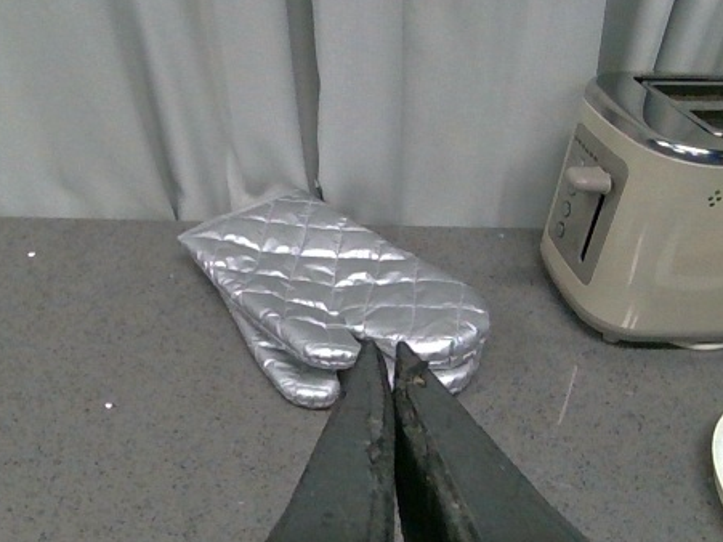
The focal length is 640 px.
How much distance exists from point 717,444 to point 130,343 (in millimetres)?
436

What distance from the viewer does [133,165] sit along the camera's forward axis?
2.068 ft

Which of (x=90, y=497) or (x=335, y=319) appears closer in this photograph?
(x=90, y=497)

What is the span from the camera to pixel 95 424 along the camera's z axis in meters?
0.441

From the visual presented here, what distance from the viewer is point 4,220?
65.1 centimetres

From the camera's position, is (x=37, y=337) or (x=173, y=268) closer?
(x=37, y=337)

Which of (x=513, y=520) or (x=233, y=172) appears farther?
(x=233, y=172)

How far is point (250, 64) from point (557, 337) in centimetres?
36.0

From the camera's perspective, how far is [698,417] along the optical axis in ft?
1.626

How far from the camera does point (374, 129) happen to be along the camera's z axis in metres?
0.610

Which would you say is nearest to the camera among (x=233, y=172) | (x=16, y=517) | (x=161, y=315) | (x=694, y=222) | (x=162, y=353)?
(x=16, y=517)

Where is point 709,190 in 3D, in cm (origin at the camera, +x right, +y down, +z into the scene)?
(23.9, -5.6, 45.3)

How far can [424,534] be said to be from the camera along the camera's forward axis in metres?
0.079

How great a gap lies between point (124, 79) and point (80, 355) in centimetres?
25.8

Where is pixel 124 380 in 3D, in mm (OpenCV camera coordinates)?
(-181, 84, 478)

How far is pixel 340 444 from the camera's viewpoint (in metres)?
0.075

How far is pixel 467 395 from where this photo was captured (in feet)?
1.629

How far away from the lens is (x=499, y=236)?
690 mm

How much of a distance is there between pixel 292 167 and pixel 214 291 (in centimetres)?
15.3

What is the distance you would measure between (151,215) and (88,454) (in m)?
0.311

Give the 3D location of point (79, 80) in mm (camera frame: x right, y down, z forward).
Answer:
(-265, -178, 574)

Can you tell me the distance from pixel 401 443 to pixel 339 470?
16mm

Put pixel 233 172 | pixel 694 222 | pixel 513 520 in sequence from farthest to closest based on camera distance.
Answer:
pixel 233 172
pixel 694 222
pixel 513 520
